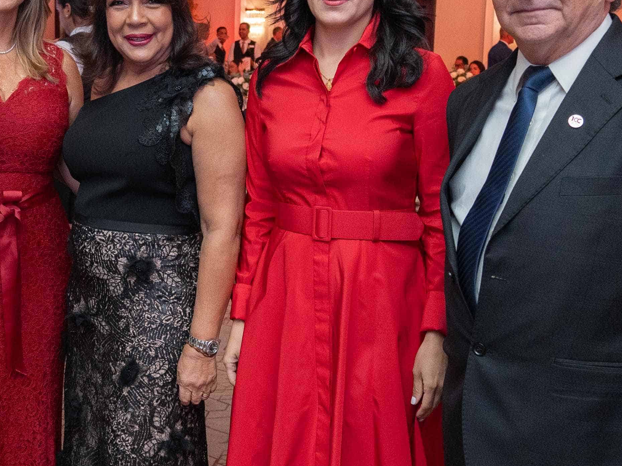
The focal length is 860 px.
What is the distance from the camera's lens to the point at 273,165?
79.1 inches

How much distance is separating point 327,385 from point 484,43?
568 inches

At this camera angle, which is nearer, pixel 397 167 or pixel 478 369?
pixel 478 369

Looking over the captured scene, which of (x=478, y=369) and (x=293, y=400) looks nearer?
(x=478, y=369)

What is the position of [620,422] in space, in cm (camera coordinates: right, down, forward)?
(47, 29, 145)

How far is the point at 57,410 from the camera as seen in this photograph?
7.43 ft

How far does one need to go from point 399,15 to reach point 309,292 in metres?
0.67

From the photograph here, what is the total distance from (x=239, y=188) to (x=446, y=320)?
0.62m

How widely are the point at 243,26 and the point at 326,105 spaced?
43.5 ft

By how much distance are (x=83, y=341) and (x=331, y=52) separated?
0.96 metres

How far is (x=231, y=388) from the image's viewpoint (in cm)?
451

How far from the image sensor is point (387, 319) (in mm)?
1959

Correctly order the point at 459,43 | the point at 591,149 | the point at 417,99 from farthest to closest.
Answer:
1. the point at 459,43
2. the point at 417,99
3. the point at 591,149

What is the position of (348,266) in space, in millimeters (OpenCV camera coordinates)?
(78, 73, 1954)

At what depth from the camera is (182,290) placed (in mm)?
2116

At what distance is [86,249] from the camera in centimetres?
211

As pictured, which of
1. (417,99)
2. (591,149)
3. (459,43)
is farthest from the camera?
(459,43)

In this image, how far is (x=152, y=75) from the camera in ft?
6.99

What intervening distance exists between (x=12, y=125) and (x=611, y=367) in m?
1.43

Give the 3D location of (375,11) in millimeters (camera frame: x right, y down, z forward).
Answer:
(148, -520, 2036)

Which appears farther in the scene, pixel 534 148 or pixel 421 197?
pixel 421 197

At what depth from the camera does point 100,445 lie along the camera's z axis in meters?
2.17

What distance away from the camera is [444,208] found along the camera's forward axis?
167 cm
